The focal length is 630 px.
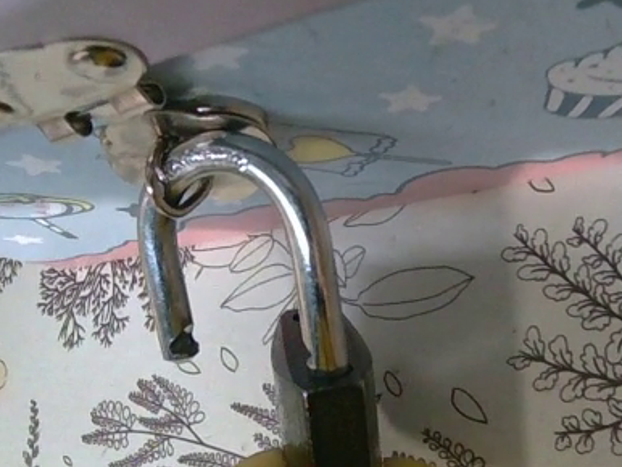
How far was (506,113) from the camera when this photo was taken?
76mm

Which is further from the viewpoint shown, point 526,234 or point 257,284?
point 257,284

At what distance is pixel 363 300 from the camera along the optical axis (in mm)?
110

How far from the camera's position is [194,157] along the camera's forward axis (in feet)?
0.241

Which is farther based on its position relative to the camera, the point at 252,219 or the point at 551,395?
the point at 252,219

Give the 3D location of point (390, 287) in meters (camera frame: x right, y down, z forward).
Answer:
(0.014, 0.009, 0.108)

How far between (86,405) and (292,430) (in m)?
0.076

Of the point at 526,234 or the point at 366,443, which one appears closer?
the point at 366,443

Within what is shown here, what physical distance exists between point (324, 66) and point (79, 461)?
11.1 centimetres

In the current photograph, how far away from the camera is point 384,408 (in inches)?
4.08

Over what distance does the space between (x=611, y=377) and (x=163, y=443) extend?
0.085 metres

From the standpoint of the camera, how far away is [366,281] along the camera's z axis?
0.362 feet

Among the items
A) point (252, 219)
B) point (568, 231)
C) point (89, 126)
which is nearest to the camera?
point (89, 126)

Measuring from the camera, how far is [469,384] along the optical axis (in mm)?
97

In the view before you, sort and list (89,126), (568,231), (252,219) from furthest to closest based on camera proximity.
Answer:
(252,219) > (568,231) > (89,126)

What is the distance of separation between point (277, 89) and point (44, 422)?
11.3cm

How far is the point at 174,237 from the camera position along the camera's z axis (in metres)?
0.084

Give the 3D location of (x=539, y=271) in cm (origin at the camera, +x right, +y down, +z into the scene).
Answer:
(3.5, 0.6, 9.5)

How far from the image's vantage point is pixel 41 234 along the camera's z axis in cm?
11.8

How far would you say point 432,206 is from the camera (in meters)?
0.107

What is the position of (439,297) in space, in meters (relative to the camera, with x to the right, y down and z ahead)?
(0.021, 0.011, 0.103)

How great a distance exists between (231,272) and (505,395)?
0.190 feet
